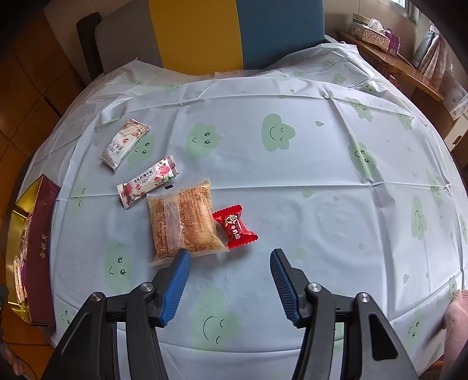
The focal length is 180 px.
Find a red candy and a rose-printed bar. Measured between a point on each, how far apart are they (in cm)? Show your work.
Red candy: at (234, 226), depth ≈ 15.9 cm
Rose-printed bar: at (149, 181), depth ≈ 19.1 cm
Gap across the image ≈ 10.7 cm
Depth gap = 19.1 − 15.9 = 3.2 cm
Straight-line distance = √(gap across the image² + depth gap²) = √(10.7² + 3.2²) = 11.2 cm
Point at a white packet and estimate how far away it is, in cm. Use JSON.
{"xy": [124, 143], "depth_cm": 22.7}
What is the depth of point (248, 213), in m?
0.177
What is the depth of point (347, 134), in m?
0.201
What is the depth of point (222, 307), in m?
0.141
